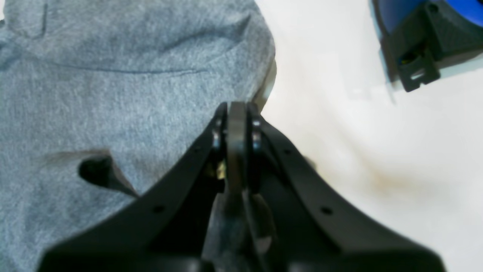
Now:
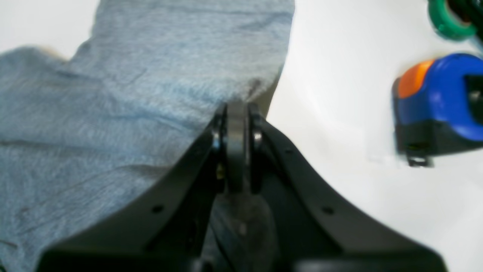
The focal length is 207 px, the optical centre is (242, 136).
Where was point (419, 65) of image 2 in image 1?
out of view
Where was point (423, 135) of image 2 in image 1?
[417, 33]
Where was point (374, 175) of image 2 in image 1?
[358, 116]
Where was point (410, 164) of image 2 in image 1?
[407, 90]
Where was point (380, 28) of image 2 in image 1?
out of view
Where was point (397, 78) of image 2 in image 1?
out of view
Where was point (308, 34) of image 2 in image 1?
out of view
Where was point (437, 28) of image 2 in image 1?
out of view
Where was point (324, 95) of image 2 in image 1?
[272, 15]
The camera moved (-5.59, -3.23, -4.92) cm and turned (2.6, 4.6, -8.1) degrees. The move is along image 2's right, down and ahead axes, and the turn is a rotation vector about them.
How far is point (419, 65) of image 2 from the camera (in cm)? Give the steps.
Match in image 1: out of view, so can't triangulate
Depth by eye ~ 16.3 cm
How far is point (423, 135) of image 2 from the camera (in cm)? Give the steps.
Match in image 1: (417, 33)
Lens distortion: small
With the camera's turn undone = (417, 33) rotated by (-2.6, -4.6, 8.1) degrees = (398, 73)
Parallax in y = 73 - 135 = -62 px
Pixels from centre = 73 - 136 = -63 px
Depth = (focal length * move down - pixels from centre * move ahead) / parallax = (207 * (-3.23) - (-63) * (-4.92)) / (-62) = (-668.61 - 309.96) / (-62) = -978.57 / (-62) = 15.8 cm
